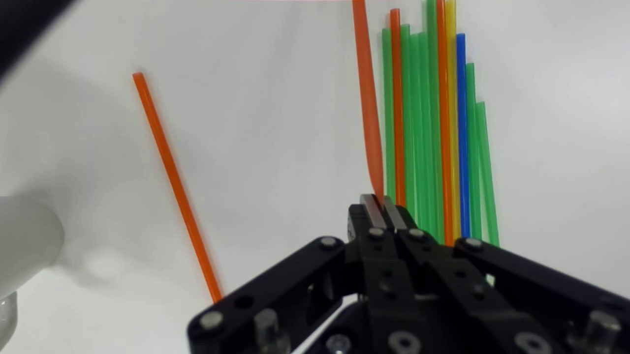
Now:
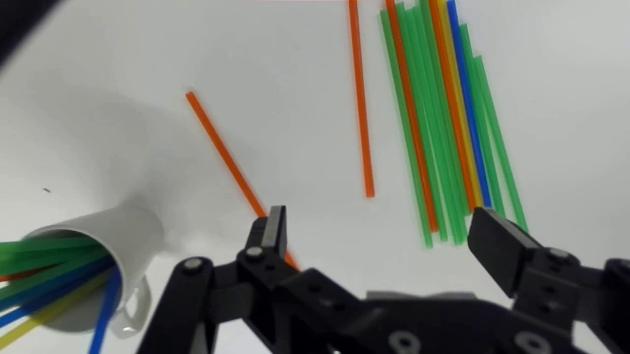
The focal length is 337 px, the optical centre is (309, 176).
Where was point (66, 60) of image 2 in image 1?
out of view
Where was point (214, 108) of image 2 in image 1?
[165, 98]
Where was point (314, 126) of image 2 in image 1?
[283, 143]
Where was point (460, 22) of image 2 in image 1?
[468, 61]
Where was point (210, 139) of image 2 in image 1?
[152, 134]
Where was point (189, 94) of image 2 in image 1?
[137, 75]
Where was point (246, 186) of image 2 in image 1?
[185, 200]
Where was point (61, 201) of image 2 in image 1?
out of view
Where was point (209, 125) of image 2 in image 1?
[154, 116]
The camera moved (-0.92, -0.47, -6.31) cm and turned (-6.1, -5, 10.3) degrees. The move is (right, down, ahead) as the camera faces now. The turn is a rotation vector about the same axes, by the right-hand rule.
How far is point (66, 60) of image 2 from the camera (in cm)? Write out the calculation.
In image 1: out of view, so can't triangulate
Depth: about 32.1 cm
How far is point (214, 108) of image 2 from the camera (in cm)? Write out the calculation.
In image 1: (165, 98)
Lens distortion: small
With the camera's turn undone = (165, 98) rotated by (6.1, 5, -10.3) degrees = (181, 87)
Shift in x = 181 - 214 = -33 px
Pixels from centre = 181 - 309 = -128 px
Depth = (focal length * move right - pixels from centre * move ahead) / shift = (337 * (-0.92) - (-128) * (-6.31)) / (-33) = (-310.04 - 807.68) / (-33) = -1117.72 / (-33) = 33.9 cm
